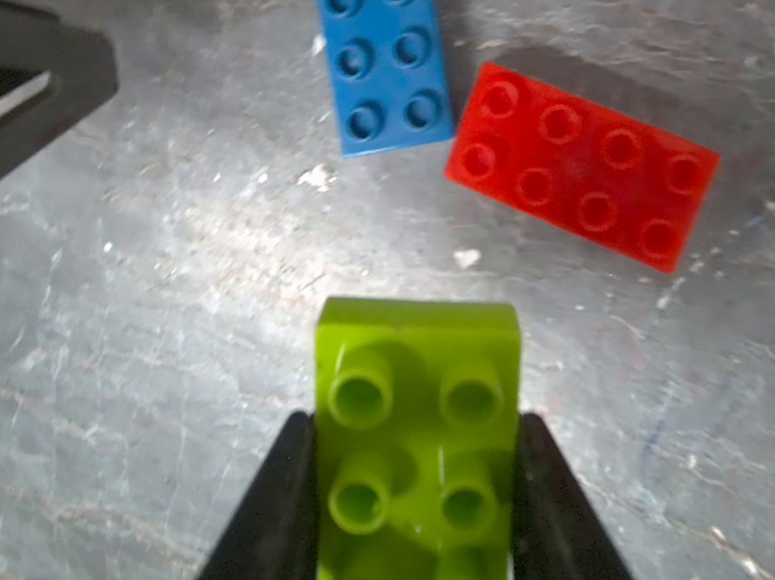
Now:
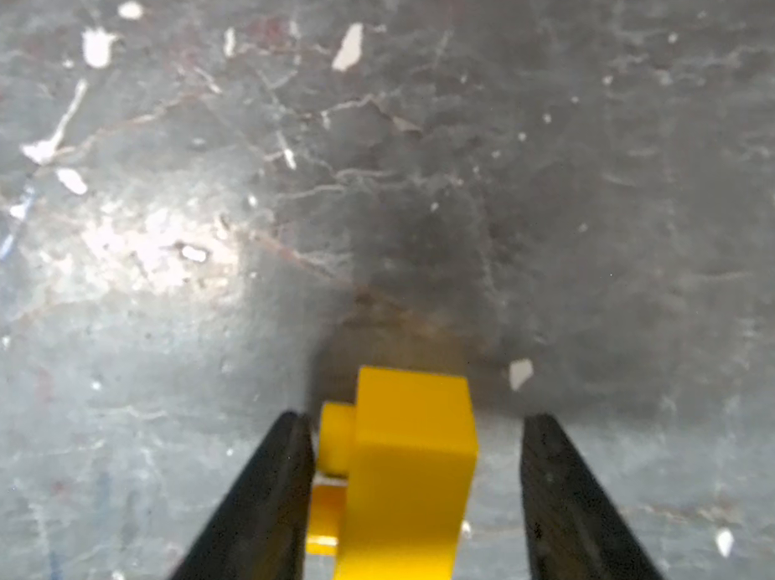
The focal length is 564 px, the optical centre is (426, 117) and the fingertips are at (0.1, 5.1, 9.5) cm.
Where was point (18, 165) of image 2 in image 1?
out of view
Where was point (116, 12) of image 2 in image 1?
out of view
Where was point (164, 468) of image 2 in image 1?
[765, 396]
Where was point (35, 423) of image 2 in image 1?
[705, 330]
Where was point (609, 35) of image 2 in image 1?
out of view
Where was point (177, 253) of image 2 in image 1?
out of view
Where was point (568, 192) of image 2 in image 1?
out of view
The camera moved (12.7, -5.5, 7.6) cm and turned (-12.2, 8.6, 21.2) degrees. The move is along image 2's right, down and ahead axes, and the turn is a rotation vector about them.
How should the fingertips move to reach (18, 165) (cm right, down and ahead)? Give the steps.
In image 1: out of view, so can't triangulate
Depth ≈ 8.3 cm
Right of the camera = (x − centre x) × depth ÷ focal length = (18 − 426) × 8.3 ÷ 564 = -6.0 cm
Down from the camera = (y − centre y) × depth ÷ focal length = (165 − 117) × 8.3 ÷ 564 = 0.7 cm
From the fingertips = (right, down, depth) − fingertips = (-6.0, 0.7, 8.3) − (0.1, 5.1, 9.5) = (-6.1, -4.4, -1.2) cm
Between the fingers? no
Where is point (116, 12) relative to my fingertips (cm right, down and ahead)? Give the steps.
In image 1: out of view, so can't triangulate
Depth ≈ 7.8 cm
Right of the camera = (x − centre x) × depth ÷ focal length = (116 − 426) × 7.8 ÷ 564 = -4.3 cm
Down from the camera = (y − centre y) × depth ÷ focal length = (12 − 117) × 7.8 ÷ 564 = -1.5 cm
From the fingertips = (right, down, depth) − fingertips = (-4.3, -1.5, 7.8) − (0.1, 5.1, 9.5) = (-4.4, -6.6, -1.7) cm
Between the fingers? no
